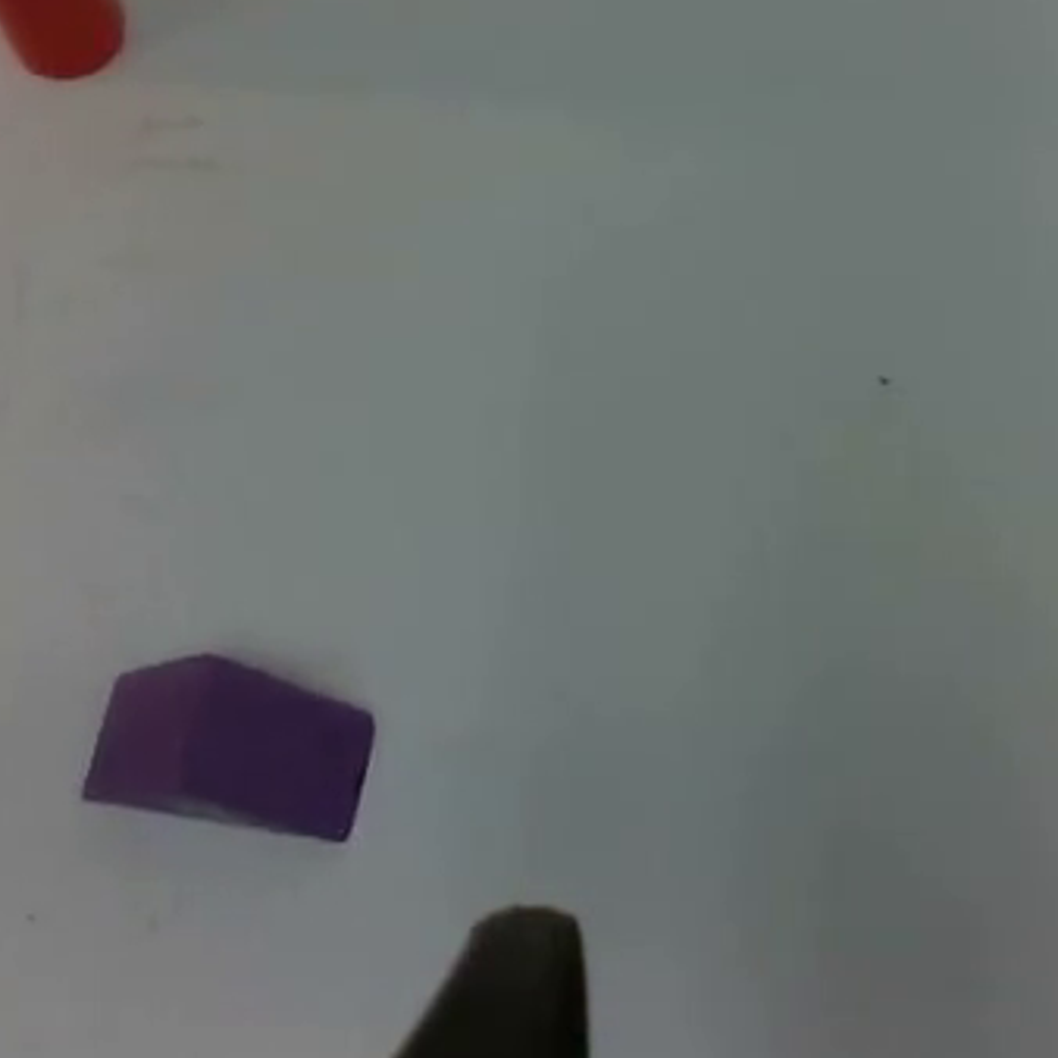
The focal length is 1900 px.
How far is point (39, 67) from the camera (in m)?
0.487
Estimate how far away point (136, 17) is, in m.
0.497
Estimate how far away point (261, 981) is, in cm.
40.0
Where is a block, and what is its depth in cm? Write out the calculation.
Pixel: (208, 740)
Edge pixels: (105, 720), (367, 764)
Span in pixels = sqrt((367 - 105)**2 + (764 - 720)**2) = 266 px
Real span ~ 5.7 cm
Depth = focal length * real span / span in pixels = 1900 * 5.7 / 266 = 40.7 cm
